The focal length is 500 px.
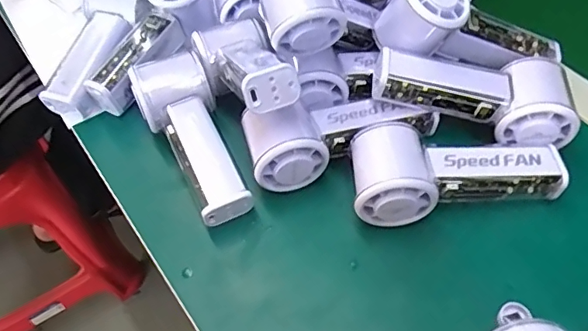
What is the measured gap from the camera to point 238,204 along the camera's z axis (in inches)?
14.72

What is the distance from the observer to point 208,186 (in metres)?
0.368

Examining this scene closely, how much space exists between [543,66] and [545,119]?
0.169ft

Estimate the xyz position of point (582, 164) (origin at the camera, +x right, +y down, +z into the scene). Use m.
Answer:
(0.221, -0.001, 0.383)

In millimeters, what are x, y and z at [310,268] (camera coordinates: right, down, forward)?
(12, 75, 363)

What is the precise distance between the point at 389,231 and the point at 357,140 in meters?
0.072

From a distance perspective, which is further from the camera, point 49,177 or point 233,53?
point 49,177

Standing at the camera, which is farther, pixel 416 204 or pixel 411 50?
pixel 411 50

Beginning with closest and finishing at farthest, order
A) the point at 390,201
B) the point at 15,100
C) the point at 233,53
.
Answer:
the point at 390,201 < the point at 233,53 < the point at 15,100

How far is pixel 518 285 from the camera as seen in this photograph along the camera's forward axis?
0.350m

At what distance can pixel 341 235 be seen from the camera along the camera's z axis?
1.231ft

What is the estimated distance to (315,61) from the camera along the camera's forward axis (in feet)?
1.329

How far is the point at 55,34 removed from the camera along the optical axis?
63.3 cm

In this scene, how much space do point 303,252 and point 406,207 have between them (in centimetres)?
8.3

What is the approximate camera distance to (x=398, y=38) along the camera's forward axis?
1.309 feet

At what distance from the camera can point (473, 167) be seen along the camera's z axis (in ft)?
1.185

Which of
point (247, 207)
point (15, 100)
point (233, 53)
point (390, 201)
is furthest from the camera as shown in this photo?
point (15, 100)

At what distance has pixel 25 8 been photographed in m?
0.577

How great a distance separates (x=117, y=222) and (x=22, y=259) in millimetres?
291

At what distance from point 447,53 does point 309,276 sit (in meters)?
0.212

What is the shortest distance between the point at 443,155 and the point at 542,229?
9.2 centimetres

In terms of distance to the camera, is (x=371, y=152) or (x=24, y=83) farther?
(x=24, y=83)

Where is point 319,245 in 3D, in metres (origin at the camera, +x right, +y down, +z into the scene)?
(0.019, 0.059, 0.374)
